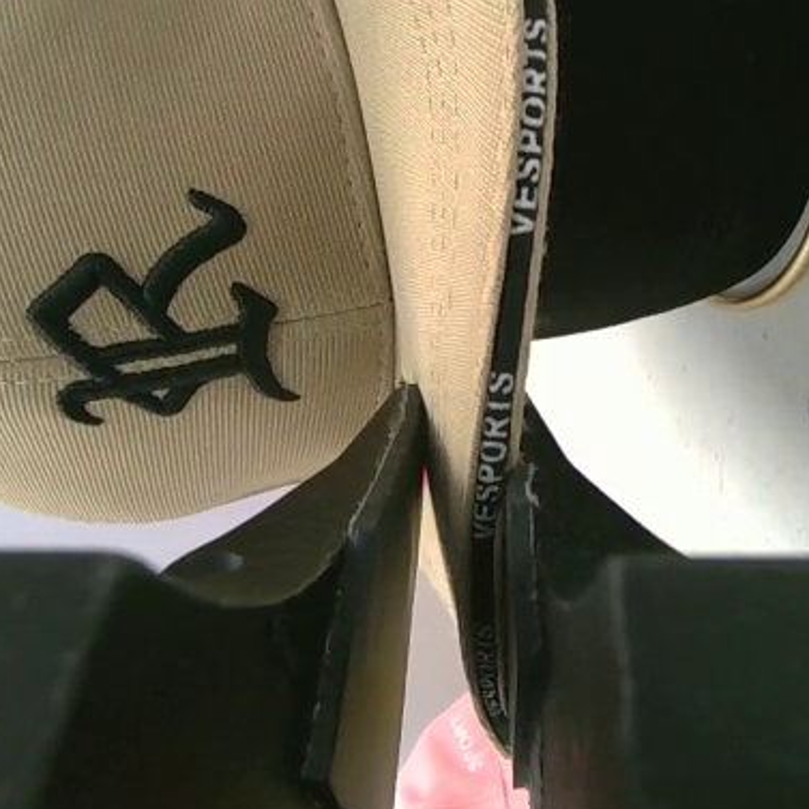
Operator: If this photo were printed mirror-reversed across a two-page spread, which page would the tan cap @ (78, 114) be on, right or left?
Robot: Right
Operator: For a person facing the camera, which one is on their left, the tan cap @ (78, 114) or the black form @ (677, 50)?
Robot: The black form
